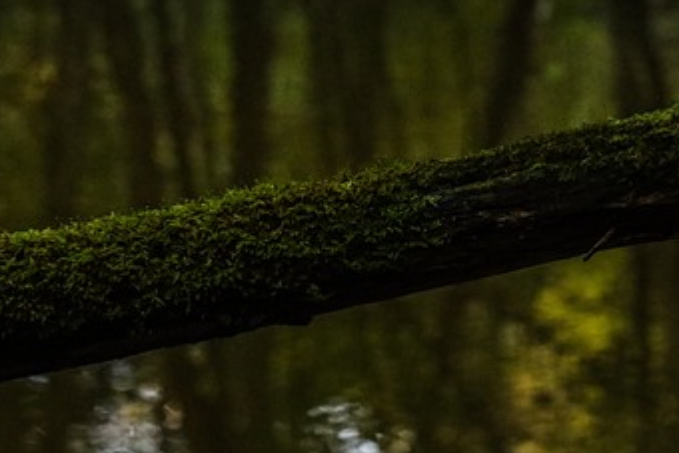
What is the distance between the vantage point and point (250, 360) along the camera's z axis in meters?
6.41

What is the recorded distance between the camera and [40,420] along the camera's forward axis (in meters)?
6.00

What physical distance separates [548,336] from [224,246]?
10.9ft

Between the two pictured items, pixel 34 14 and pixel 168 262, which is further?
pixel 34 14

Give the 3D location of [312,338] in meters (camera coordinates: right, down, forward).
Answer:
(-0.12, 0.51, 6.53)

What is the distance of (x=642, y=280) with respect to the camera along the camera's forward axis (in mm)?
6780

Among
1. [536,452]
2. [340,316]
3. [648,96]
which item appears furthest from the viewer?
[648,96]

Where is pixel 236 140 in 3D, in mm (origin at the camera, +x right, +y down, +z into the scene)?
(-657, -550, 9035)

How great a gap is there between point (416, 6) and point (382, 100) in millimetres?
2150

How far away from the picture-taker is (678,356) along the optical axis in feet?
20.1

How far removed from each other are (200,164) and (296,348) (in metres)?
2.41

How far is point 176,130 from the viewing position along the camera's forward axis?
9202mm

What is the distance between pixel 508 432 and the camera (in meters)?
5.73

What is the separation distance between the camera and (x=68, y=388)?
6.21 meters

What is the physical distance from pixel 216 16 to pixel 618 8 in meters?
3.27

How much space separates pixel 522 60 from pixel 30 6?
4.33 metres

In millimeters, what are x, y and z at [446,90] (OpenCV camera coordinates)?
(729, -927, 9559)

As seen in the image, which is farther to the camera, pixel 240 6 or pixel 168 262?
pixel 240 6

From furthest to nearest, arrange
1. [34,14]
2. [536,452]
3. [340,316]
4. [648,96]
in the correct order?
[34,14] > [648,96] > [340,316] > [536,452]

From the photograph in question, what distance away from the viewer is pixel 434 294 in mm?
6902

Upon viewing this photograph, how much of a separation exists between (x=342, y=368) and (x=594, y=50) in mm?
4791

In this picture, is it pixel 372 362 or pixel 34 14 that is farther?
pixel 34 14

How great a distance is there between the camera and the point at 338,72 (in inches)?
394
